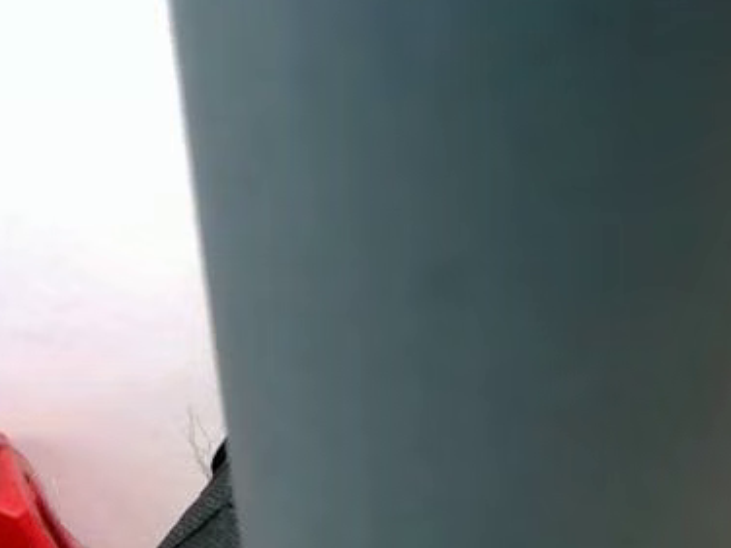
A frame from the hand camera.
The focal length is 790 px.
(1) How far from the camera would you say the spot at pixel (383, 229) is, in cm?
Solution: It's roughly 4.6cm from the lens.
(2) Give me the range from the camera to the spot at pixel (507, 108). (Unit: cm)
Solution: About 4.2cm.
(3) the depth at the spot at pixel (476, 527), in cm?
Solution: Its depth is about 5.0cm.
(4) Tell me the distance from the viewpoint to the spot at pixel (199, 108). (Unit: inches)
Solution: About 2.1in.
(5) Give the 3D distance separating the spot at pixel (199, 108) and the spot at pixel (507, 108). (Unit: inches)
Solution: Close to 0.9in.
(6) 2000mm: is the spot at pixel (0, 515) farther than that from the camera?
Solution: no
